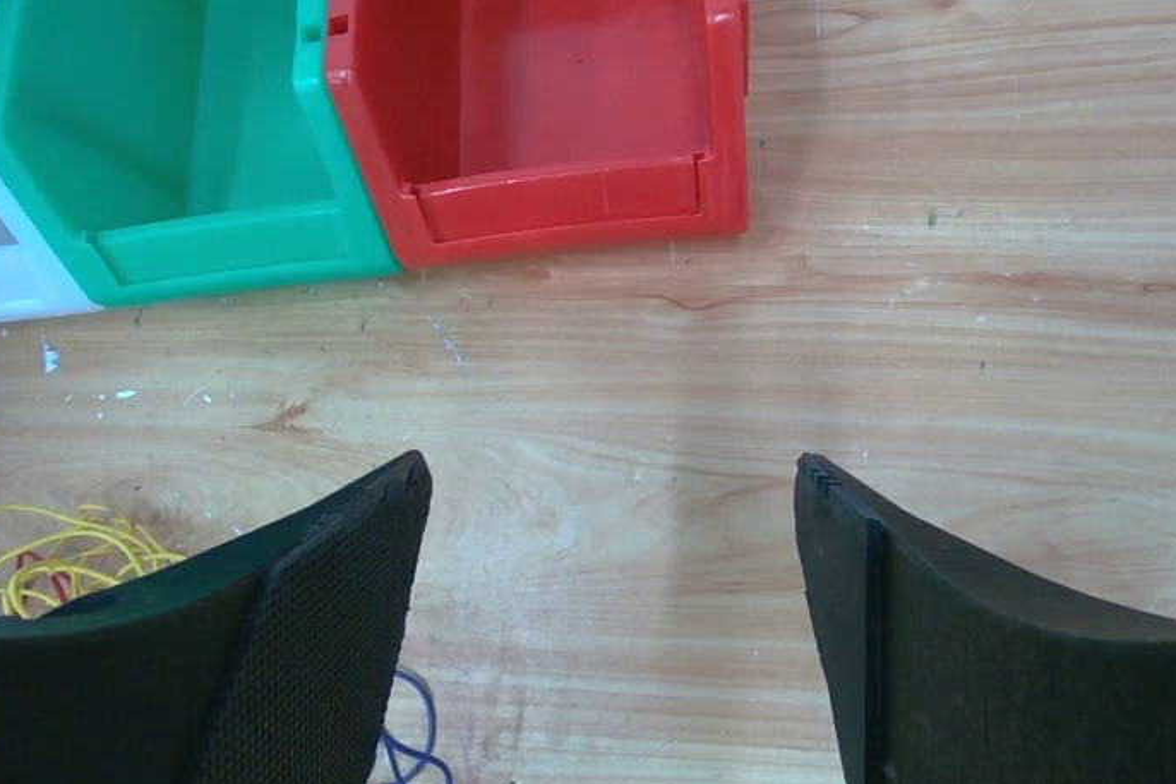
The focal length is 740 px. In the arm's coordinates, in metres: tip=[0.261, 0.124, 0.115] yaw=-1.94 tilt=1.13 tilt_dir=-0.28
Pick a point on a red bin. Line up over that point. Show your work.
Red bin: pixel (540, 84)
Spot straight below the gripper: (678, 512)
Error right in the image ≈ -0.054 m
Error up in the image ≈ 0.167 m
Image right, in the arm's axes = (cos(yaw), sin(yaw)) = (cos(-1.94), sin(-1.94)) = (-0.361, -0.933)
Image up, in the arm's axes = (-sin(yaw), cos(yaw)) = (0.933, -0.361)
Move = error right × image right + error up × image up = -0.054 × (-0.361, -0.933) + 0.167 × (0.933, -0.361) = (0.175, -0.010) m
Goal = tip + move = (0.261, 0.124) + (0.175, -0.010) = (0.436, 0.114) m
Length of the move = √(0.175² + (-0.010)²) = 0.175 m
Lined up already (within 0.02 m)? 0.175 ≥ 0.02, so no
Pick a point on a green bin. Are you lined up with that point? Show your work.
Green bin: pixel (162, 139)
Spot straight below the gripper: (678, 512)
Error right in the image ≈ -0.207 m
Error up in the image ≈ 0.148 m
Image right, in the arm's axes = (cos(yaw), sin(yaw)) = (cos(-1.94), sin(-1.94)) = (-0.361, -0.933)
Image up, in the arm's axes = (-sin(yaw), cos(yaw)) = (0.933, -0.361)
Move = error right × image right + error up × image up = -0.207 × (-0.361, -0.933) + 0.148 × (0.933, -0.361) = (0.213, 0.140) m
Goal = tip + move = (0.261, 0.124) + (0.213, 0.140) = (0.474, 0.264) m
Length of the move = √(0.213² + 0.140²) = 0.255 m
Lined up (within 0.02 m)? 0.255 ≥ 0.02, so no
